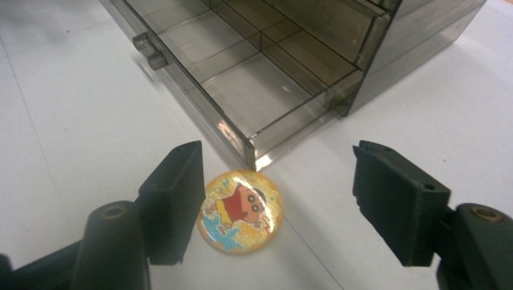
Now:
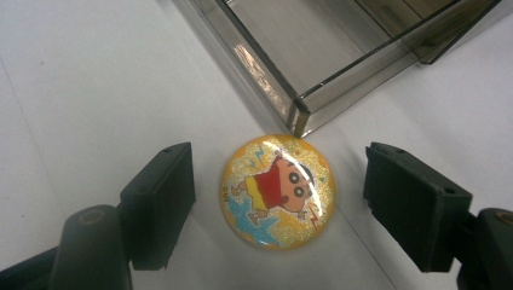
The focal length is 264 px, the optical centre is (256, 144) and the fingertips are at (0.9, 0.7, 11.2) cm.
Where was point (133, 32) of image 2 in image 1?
[135, 105]
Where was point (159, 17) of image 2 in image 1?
[153, 95]
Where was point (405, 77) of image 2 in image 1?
[331, 126]
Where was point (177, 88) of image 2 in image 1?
[166, 143]
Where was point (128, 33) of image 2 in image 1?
[131, 106]
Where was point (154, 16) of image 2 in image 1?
[150, 94]
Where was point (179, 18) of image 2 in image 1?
[169, 95]
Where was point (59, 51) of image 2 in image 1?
[79, 121]
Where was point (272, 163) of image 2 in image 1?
[235, 189]
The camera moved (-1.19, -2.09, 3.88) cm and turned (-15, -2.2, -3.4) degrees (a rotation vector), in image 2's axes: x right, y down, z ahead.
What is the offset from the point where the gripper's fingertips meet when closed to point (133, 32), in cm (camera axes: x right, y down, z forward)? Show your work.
In image 1: (135, 105)
Lens distortion: small
Corrected for the turn = (135, 105) rotated by (15, 2.2, 3.4) degrees = (143, 24)
Shift in x = 143 - 133 = 10 px
Pixels from centre = 143 - 256 = -113 px
Depth = (focal length * move right - pixels from centre * move ahead) / shift = (264 * (-1.19) - (-113) * 3.88) / 10 = (-314.16 - (-438.44)) / 10 = 124.28 / 10 = 12.4 cm
Right of the camera = (x - centre x) * depth / focal length = (133 - 256) * 12.4 / 264 = -5.8 cm
Down from the camera = (y - centre y) * depth / focal length = (32 - 144) * 12.4 / 264 = -5.3 cm
From the fingertips = (right, down, depth) - fingertips = (-5.8, -5.3, 12.4) - (0.9, 0.7, 11.2) = (-6.7, -6.0, 1.2) cm
If I closed now, would that point be between the fingertips? no
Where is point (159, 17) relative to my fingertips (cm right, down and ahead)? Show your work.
In image 1: (153, 95)
Lens distortion: small
Corrected for the turn = (153, 95) rotated by (15, 2.2, 3.4) degrees = (161, 13)
Shift in y = 13 - 17 = -4 px, too small to triangulate
Depth by eye ≈ 13.0 cm
Right of the camera = (x - centre x) * depth / focal length = (159 - 256) * 13.0 / 264 = -4.8 cm
Down from the camera = (y - centre y) * depth / focal length = (17 - 144) * 13.0 / 264 = -6.3 cm
From the fingertips = (right, down, depth) - fingertips = (-4.8, -6.3, 13.0) - (0.9, 0.7, 11.2) = (-5.7, -7.0, 1.8) cm
If I closed now, would that point be between the fingertips? no
